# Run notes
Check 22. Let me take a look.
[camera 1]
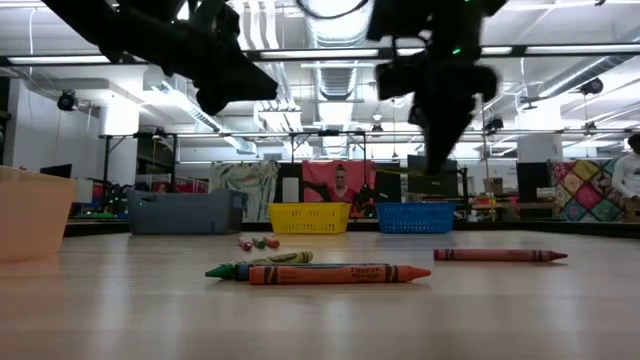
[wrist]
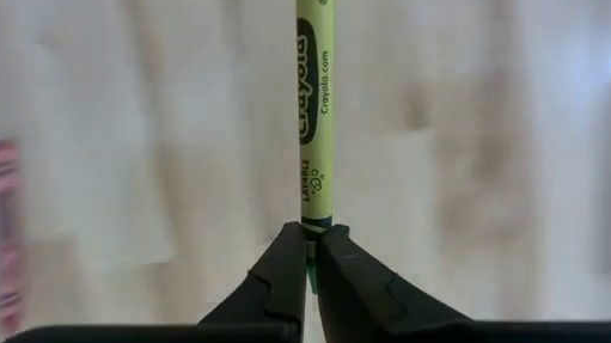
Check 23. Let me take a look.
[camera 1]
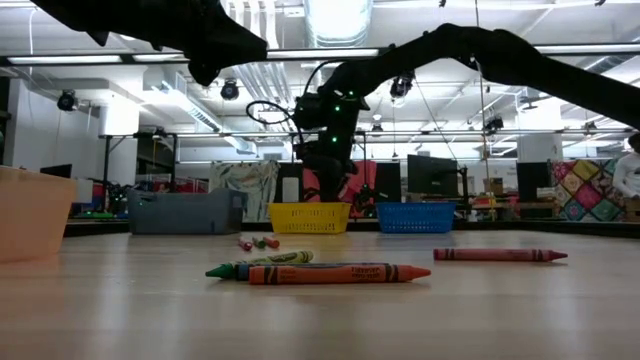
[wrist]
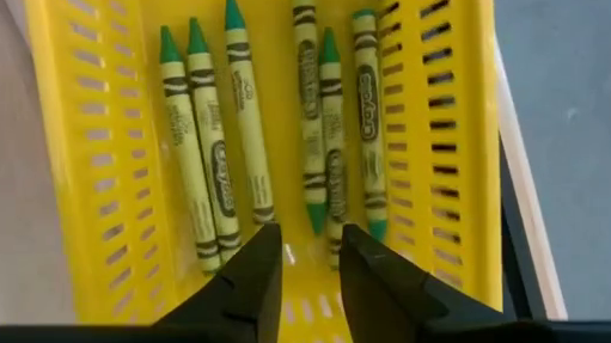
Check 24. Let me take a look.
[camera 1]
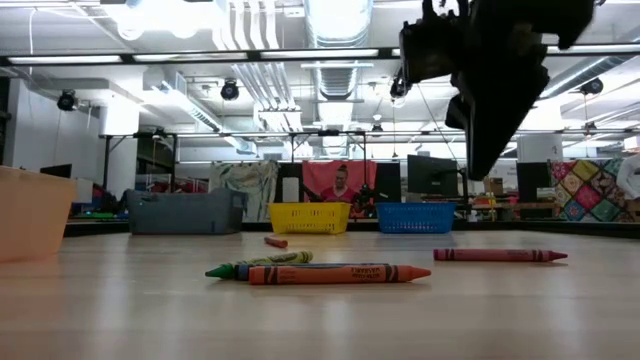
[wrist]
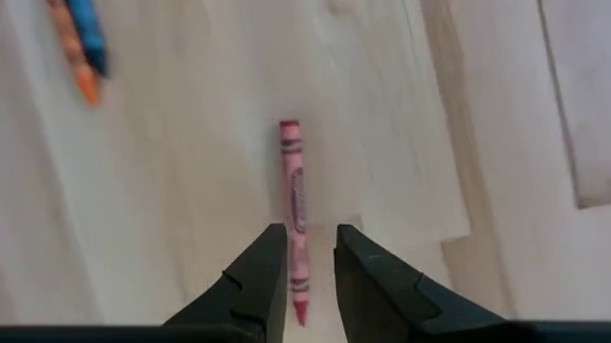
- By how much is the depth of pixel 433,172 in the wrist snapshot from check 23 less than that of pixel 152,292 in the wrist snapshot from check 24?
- 50 millimeters
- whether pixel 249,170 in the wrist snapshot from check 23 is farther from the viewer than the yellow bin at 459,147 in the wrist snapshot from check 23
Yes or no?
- Yes
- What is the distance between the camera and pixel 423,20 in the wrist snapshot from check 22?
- Approx. 187 millimeters
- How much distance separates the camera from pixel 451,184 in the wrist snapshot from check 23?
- Approx. 123 millimeters
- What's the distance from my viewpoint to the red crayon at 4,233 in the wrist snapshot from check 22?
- Approx. 166 millimeters
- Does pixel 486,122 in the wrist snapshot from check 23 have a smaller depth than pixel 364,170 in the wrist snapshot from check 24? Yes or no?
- Yes
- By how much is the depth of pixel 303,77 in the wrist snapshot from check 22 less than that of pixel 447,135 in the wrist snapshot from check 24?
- 76 millimeters
